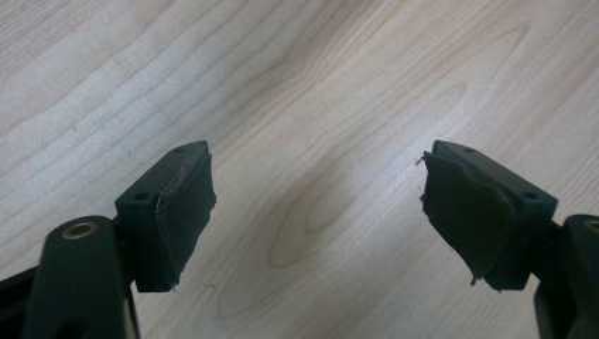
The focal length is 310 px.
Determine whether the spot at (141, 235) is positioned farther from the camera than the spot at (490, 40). Nope.
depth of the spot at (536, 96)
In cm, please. 15.6
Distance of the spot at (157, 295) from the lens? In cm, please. 12.7
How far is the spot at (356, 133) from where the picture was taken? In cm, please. 14.2
